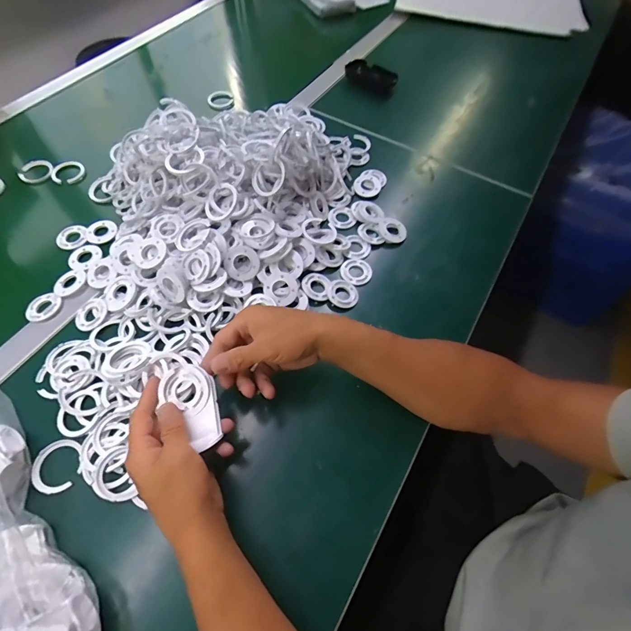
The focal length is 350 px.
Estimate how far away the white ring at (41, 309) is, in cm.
45.9
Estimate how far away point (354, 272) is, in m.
0.498
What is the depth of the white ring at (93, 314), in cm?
45.0
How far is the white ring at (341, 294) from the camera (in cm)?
47.5
